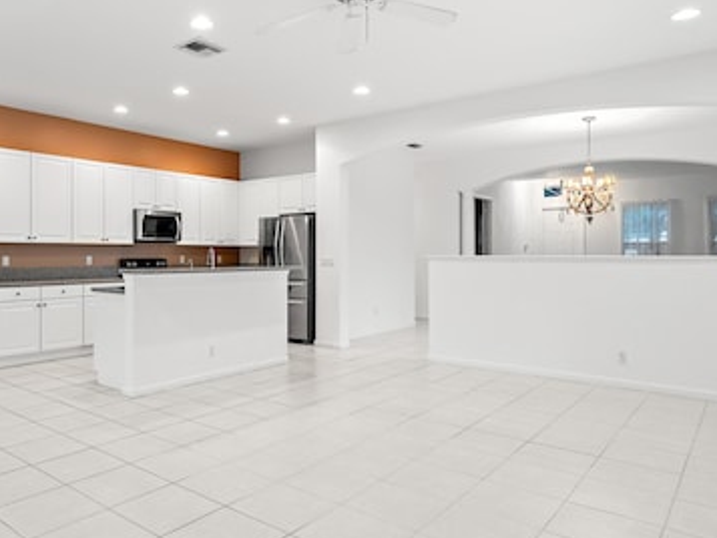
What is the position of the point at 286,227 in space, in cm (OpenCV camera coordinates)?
(-104, -57, 791)

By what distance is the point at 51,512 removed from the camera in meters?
2.52

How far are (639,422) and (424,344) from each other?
3.55 m

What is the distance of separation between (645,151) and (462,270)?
3957 millimetres

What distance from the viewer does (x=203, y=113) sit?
6661 mm

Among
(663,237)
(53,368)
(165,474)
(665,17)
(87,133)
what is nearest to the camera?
(165,474)

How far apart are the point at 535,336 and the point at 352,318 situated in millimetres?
2772

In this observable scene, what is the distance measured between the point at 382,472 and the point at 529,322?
3.35 meters

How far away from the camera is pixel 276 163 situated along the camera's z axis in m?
8.85

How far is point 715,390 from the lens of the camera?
17.8 ft

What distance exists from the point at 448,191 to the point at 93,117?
6211 millimetres

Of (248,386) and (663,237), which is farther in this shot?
(663,237)

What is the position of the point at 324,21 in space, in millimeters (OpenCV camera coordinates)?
(-271, -1814, 4184)

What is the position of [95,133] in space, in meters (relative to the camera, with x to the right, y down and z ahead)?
(-3.41, -1.76, 6.93)

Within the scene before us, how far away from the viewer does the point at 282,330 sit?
6407 millimetres

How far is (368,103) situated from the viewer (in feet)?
21.5

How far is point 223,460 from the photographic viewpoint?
3325 mm

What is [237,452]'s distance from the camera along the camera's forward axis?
11.4 ft

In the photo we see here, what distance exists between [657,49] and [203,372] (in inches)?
189

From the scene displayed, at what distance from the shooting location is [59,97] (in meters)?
5.70

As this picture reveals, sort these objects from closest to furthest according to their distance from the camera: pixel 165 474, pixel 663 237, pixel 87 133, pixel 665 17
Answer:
pixel 165 474
pixel 665 17
pixel 87 133
pixel 663 237

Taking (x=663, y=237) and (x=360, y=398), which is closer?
(x=360, y=398)
